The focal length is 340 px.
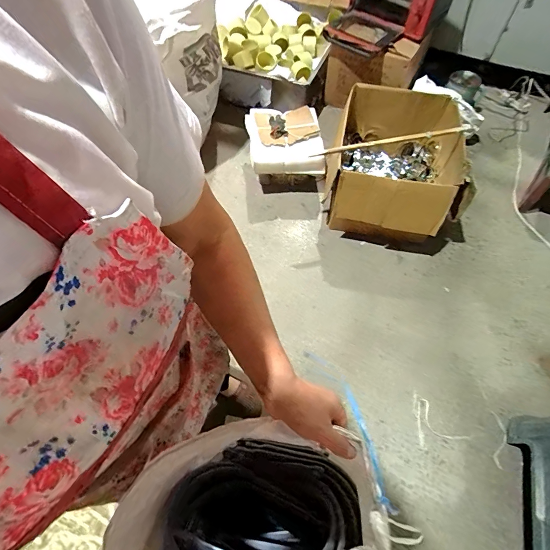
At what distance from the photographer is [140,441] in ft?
1.232

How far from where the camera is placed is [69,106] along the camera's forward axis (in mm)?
148

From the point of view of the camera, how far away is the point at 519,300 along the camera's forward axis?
4.574 feet

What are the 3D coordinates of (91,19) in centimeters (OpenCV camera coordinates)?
(-7.8, -10.8, 14.4)

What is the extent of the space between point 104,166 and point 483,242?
173.3 cm

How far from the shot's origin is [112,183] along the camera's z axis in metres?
0.167

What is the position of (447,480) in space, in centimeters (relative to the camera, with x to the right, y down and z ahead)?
(54.8, 65.4, 108.0)

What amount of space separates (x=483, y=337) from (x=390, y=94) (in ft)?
3.903

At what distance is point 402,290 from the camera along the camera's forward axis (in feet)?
4.765

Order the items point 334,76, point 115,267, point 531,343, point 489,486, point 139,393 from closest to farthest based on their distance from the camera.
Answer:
point 115,267
point 139,393
point 489,486
point 531,343
point 334,76

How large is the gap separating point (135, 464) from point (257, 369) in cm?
20.5

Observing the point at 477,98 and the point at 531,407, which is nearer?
the point at 531,407

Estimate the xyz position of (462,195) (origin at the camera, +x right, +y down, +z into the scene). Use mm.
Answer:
(729, -310, 1322)

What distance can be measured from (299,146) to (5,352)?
1.560 meters

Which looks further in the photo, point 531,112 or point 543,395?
point 531,112

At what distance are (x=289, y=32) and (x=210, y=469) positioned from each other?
264.0 centimetres

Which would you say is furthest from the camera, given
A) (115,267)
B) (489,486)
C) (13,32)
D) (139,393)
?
(489,486)

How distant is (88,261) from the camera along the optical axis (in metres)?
0.167

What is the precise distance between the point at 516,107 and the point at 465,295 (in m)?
1.345

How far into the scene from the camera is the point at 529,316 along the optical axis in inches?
53.47

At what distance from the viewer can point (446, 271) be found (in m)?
1.492

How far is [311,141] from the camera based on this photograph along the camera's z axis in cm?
157.1

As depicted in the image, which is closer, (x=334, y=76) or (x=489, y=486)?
(x=489, y=486)
